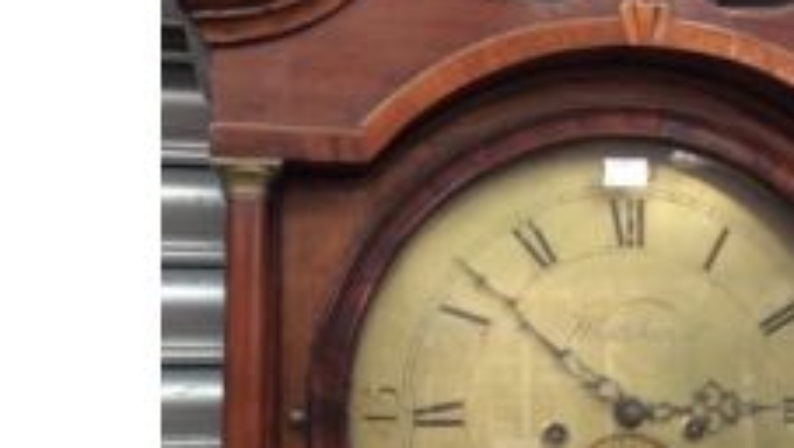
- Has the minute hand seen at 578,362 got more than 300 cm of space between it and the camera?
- no
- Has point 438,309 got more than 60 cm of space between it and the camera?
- yes
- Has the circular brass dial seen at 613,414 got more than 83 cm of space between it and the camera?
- yes
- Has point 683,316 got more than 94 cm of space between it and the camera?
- yes
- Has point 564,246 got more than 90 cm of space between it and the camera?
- yes
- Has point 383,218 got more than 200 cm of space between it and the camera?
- no
